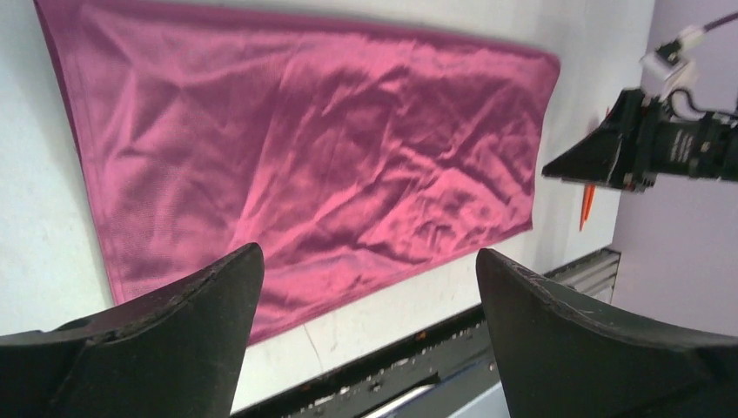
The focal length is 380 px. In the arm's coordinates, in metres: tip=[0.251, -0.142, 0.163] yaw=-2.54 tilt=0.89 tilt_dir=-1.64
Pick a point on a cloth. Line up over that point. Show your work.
Cloth: pixel (326, 138)
Going straight down, the gripper lands at: (237, 197)
Offset right in the picture ≈ 0.074 m
Offset up in the picture ≈ 0.039 m
Picture right, in the arm's axes = (cos(yaw), sin(yaw)) = (cos(-2.54), sin(-2.54)) = (-0.824, -0.566)
Picture up, in the arm's axes = (-sin(yaw), cos(yaw)) = (0.566, -0.824)
Move = offset right · picture right + offset up · picture up = 0.074 · (-0.824, -0.566) + 0.039 · (0.566, -0.824) = (-0.039, -0.074) m
Target = tip + move = (0.251, -0.142) + (-0.039, -0.074) = (0.212, -0.216) m
Length of the move = √((-0.039)² + (-0.074)²) = 0.084 m
Lined up before the move (within 0.02 m)? 0.084 ≥ 0.02, so no
